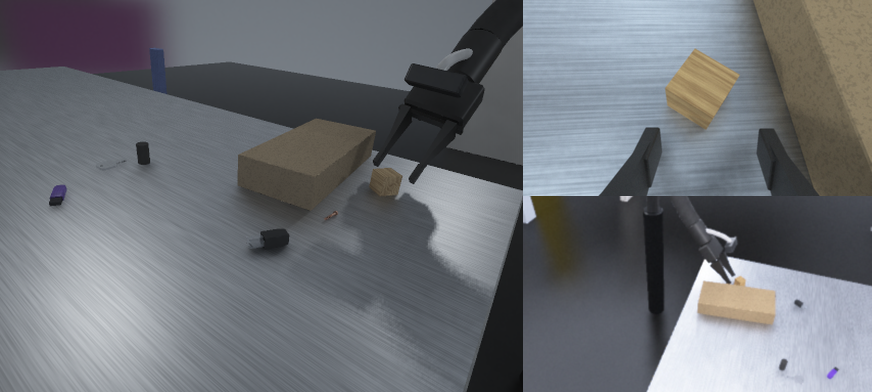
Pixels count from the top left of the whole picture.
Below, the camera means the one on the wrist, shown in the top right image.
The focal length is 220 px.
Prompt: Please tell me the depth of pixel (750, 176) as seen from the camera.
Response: approximately 12.8 centimetres

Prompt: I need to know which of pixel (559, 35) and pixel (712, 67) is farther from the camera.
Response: pixel (559, 35)

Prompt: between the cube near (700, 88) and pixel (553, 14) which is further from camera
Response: pixel (553, 14)

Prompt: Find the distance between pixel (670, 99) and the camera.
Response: approximately 12.4 centimetres

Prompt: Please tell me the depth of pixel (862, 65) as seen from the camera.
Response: approximately 10.5 centimetres

